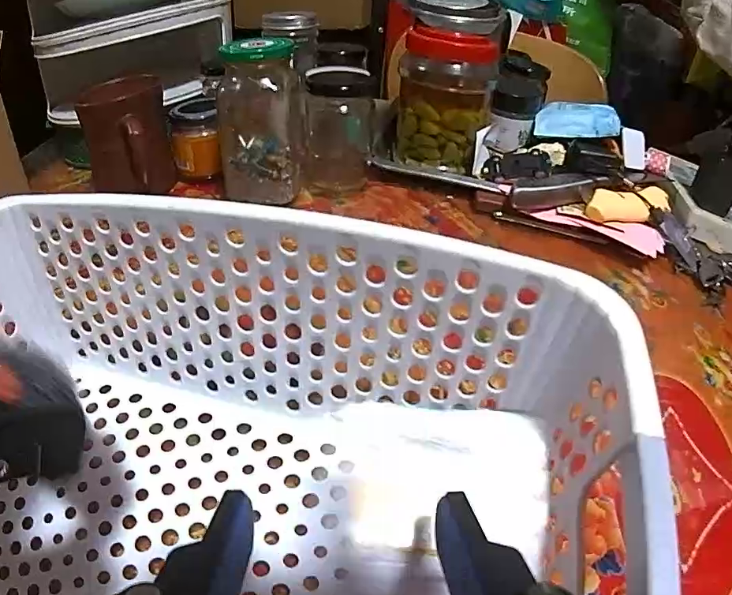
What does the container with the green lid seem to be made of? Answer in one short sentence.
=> It seems to be made of clear glass.
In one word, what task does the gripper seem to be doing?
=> Grasping
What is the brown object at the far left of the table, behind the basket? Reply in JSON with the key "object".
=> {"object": "mug"}
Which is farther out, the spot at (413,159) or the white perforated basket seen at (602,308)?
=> It's the spot at (413,159).
